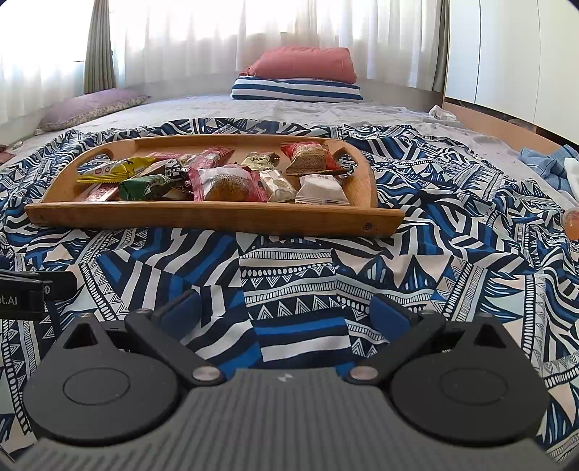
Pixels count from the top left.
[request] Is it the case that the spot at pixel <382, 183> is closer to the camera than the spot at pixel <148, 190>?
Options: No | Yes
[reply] No
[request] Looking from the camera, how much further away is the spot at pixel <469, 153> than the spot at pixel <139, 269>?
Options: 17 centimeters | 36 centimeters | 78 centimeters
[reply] 36 centimeters
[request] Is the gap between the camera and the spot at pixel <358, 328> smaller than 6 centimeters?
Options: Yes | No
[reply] No
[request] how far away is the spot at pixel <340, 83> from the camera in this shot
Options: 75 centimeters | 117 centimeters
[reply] 117 centimeters
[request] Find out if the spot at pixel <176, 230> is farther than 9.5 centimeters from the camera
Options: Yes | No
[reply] Yes
